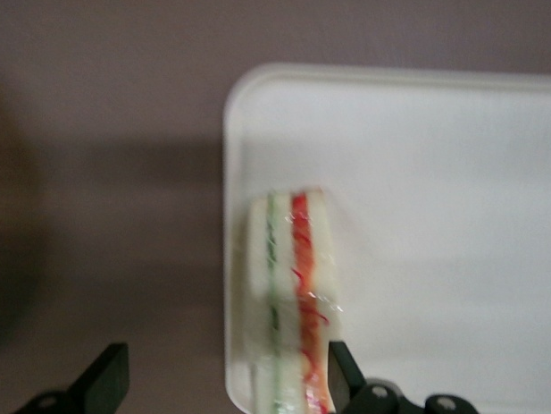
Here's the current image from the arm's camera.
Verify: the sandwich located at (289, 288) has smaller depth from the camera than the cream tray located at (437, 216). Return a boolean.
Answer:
True
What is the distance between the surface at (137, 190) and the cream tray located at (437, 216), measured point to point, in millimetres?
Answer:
About 212 millimetres.
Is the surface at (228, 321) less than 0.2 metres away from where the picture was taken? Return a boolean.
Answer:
False
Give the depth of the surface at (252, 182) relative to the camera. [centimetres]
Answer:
About 23.9 centimetres.
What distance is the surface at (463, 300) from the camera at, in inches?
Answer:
About 10.2 inches.
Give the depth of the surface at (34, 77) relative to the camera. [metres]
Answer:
About 0.229 metres.
